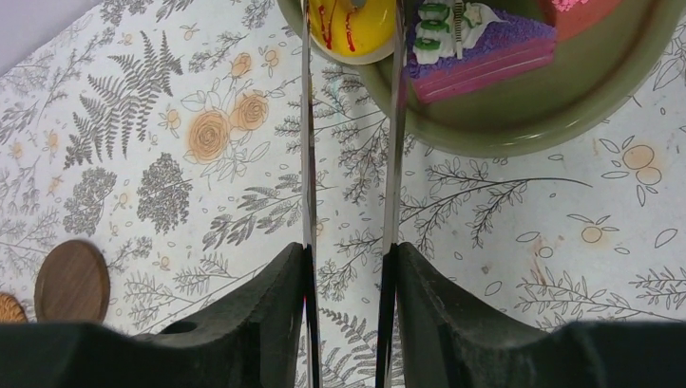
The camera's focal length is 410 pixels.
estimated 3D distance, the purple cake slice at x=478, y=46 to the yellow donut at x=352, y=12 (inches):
2.4
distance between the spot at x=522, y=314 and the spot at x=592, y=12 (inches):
5.8
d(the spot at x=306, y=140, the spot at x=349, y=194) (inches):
1.8
